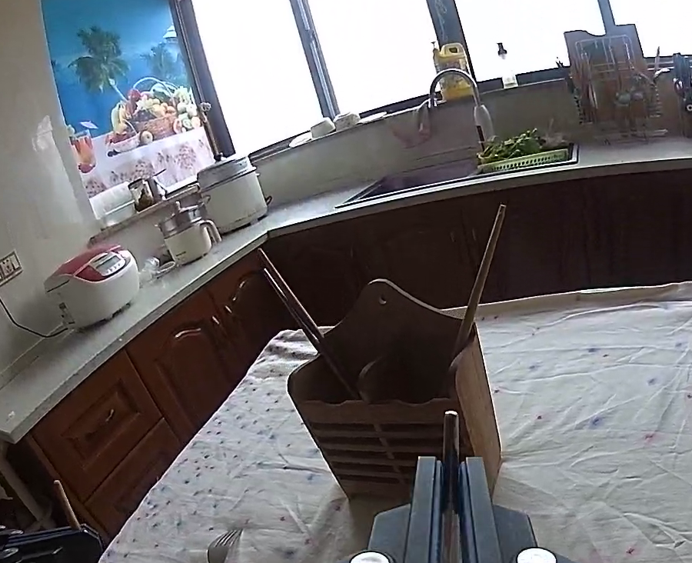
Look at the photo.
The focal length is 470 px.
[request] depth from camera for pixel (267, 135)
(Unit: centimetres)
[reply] 245.5 centimetres.
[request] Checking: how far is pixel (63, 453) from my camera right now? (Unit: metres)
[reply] 0.952 metres.
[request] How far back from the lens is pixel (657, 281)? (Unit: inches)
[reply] 46.0 inches.
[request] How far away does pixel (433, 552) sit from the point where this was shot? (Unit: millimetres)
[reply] 77 millimetres.
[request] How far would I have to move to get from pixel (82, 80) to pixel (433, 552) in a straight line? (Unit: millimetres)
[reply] 2320 millimetres.
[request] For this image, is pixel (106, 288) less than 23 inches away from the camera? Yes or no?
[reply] No.
